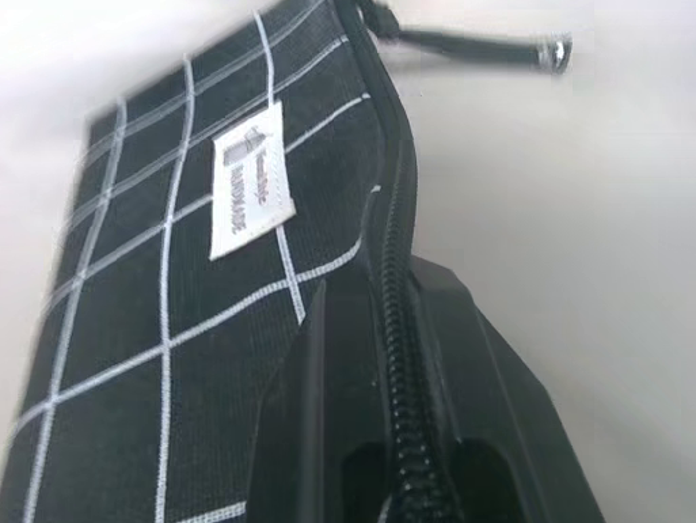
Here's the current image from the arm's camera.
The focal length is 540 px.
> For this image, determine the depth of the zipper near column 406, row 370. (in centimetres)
7 centimetres
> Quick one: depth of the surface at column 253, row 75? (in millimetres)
191 millimetres
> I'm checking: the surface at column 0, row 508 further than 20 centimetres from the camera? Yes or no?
No
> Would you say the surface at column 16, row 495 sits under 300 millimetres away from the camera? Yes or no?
Yes
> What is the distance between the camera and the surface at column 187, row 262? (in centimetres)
15 centimetres
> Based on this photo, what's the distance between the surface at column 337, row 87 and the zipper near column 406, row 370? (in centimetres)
11 centimetres
